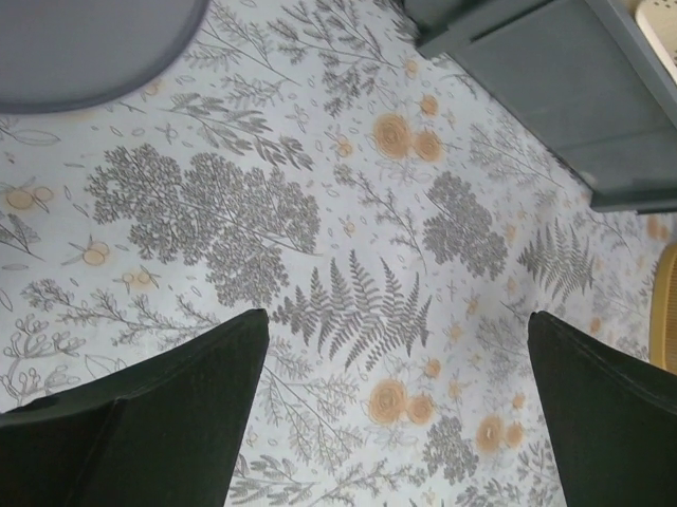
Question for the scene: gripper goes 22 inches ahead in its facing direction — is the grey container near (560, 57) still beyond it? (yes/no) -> No.
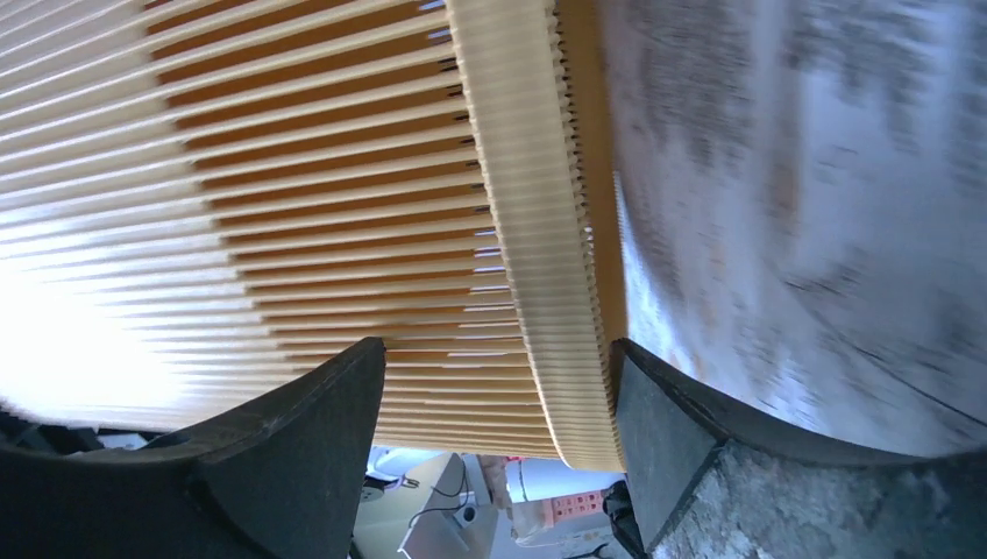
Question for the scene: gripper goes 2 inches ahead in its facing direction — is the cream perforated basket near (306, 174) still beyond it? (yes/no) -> No.
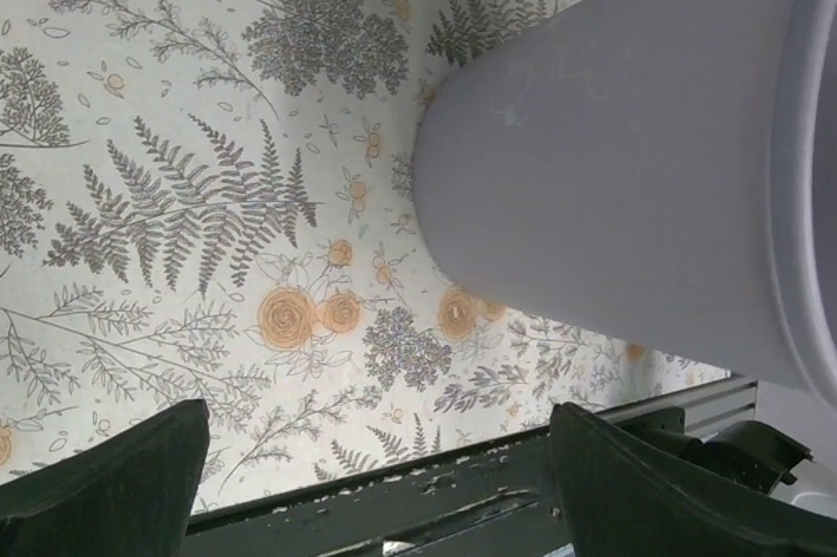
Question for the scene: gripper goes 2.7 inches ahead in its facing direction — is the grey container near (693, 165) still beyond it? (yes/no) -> Yes.
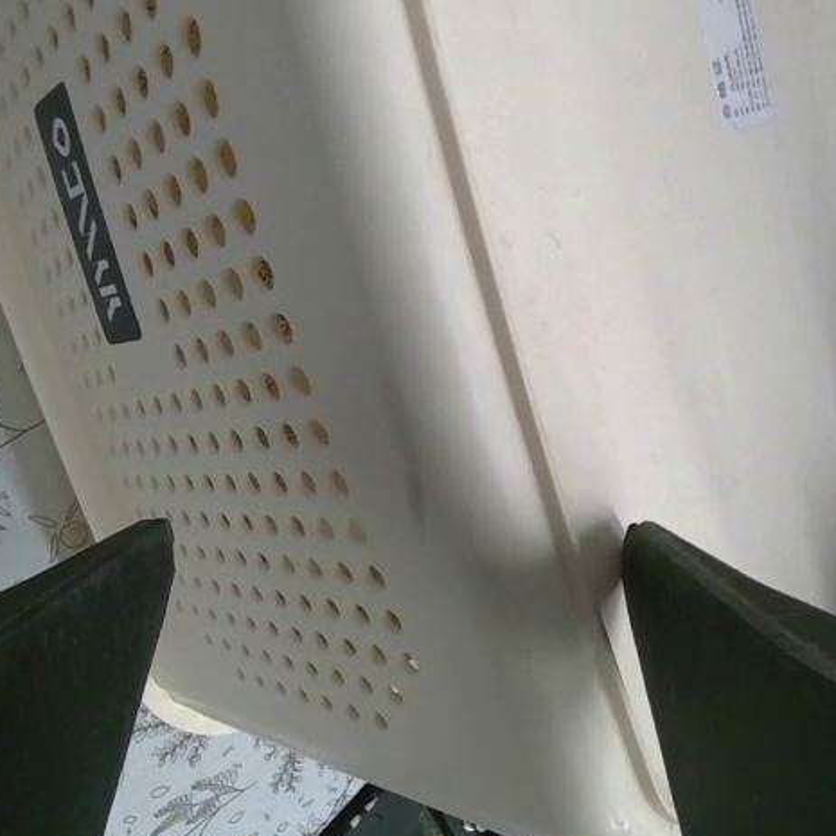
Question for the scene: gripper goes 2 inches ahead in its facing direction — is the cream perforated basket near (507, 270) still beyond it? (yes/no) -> No.
